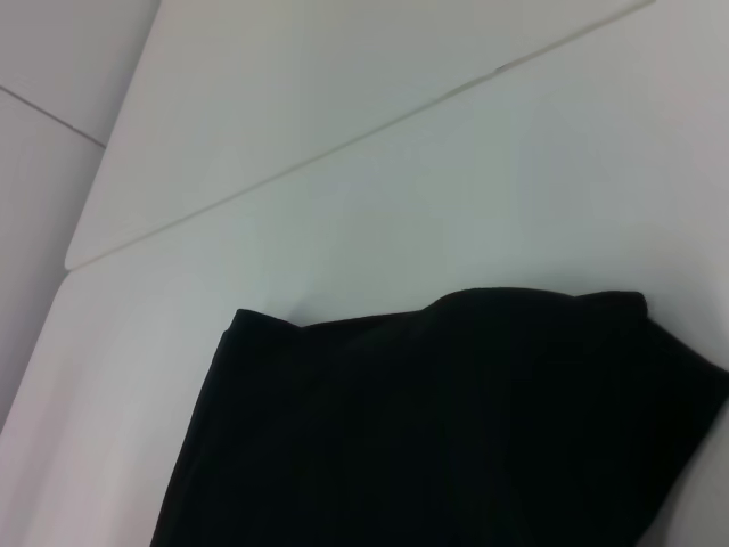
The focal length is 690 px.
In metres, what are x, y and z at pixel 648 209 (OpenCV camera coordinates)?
(0.106, -0.026, 0.266)

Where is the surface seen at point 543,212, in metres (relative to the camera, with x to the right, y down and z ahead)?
(0.076, -0.028, 0.303)

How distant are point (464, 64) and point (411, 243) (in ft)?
0.366

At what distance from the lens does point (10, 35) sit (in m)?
0.801

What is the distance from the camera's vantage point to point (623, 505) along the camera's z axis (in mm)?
221

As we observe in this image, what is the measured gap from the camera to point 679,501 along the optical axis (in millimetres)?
215

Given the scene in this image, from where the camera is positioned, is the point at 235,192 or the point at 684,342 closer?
the point at 684,342

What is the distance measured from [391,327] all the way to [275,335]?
9.4 cm

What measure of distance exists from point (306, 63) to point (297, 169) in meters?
0.107

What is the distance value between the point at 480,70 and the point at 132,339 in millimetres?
352

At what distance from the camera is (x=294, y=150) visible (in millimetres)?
494

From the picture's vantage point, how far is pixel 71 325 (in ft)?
2.223

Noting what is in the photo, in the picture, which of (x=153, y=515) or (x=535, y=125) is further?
(x=153, y=515)

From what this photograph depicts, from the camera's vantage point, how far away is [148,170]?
70.1 centimetres

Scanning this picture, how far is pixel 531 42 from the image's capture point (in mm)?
357

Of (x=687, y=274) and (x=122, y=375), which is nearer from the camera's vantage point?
(x=687, y=274)

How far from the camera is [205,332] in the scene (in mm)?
478

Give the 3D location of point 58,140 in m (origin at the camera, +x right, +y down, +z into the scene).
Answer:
(-0.372, -0.161, 0.829)

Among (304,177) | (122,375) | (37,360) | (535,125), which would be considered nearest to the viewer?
(535,125)

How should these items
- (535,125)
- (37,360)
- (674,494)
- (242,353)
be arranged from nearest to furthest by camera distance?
(674,494)
(535,125)
(242,353)
(37,360)

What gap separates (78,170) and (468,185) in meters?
0.645

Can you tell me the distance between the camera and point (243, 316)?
0.404m

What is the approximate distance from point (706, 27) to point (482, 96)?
0.115 meters
